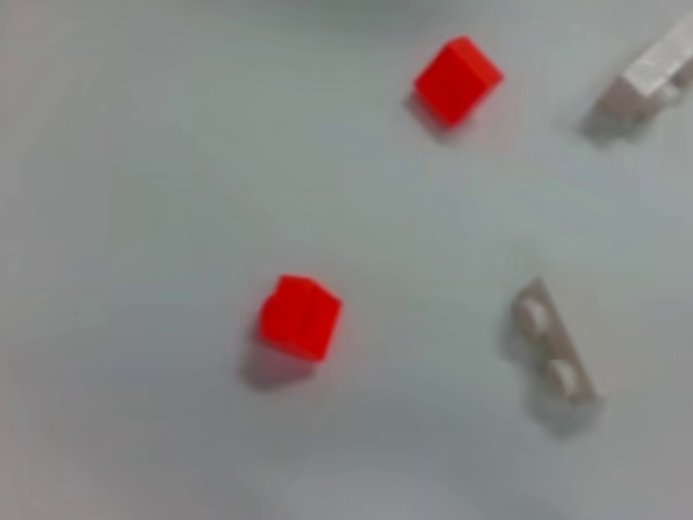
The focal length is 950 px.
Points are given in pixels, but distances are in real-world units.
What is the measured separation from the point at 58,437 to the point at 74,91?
87 mm

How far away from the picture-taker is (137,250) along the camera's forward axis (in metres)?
0.232

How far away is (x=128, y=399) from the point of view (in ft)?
0.731

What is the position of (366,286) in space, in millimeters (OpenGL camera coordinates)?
(5, -7, -236)

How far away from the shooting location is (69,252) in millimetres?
230

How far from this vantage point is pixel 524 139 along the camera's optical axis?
0.823ft

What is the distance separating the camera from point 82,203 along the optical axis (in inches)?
9.20

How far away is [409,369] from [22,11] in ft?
0.443

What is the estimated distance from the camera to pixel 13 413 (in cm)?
21.9

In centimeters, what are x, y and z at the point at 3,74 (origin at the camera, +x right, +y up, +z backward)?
(-8.7, 4.7, -24.0)

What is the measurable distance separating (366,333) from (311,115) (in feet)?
0.192

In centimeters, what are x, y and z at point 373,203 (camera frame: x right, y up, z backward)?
(0.7, 1.4, -24.2)

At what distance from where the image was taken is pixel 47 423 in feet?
0.721

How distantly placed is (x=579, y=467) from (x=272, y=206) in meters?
0.096

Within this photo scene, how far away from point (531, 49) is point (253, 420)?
12.2 cm

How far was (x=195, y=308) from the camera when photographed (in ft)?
0.755

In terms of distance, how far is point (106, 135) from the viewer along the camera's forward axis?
0.239 m
